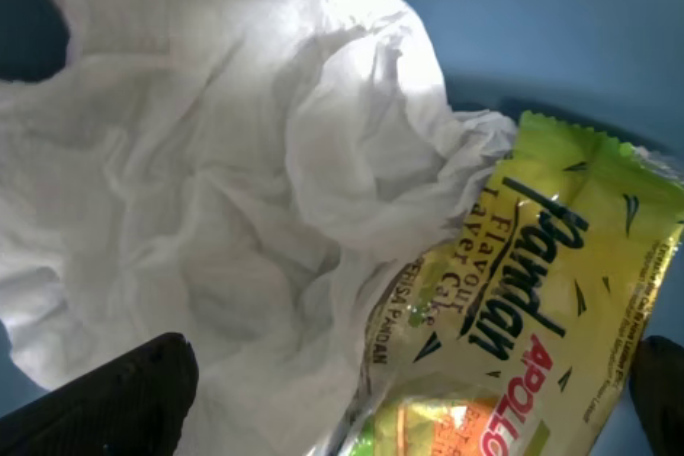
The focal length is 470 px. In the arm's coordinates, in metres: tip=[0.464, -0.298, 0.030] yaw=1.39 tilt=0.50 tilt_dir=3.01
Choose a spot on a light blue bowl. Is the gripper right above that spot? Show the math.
Light blue bowl: pixel (609, 28)
Going straight down, the gripper lands at: (408, 347)
Gap right in the image: about 0.040 m
Gap up in the image: about 0.066 m
Image right, in the arm's axes = (cos(yaw), sin(yaw)) = (cos(1.39), sin(1.39)) = (0.180, 0.984)
Image up, in the arm's axes = (-sin(yaw), cos(yaw)) = (-0.984, 0.180)
Move = gap right * image right + gap up * image up = 0.040 * (0.180, 0.984) + 0.066 * (-0.984, 0.180) = (-0.058, 0.051) m
New position = tip + move = (0.464, -0.298) + (-0.058, 0.051) = (0.406, -0.247) m
Length of the move = sqrt((-0.058)^2 + 0.051^2) = 0.077 m
Lined up (within 0.02 m)? 0.077 >= 0.02, so no
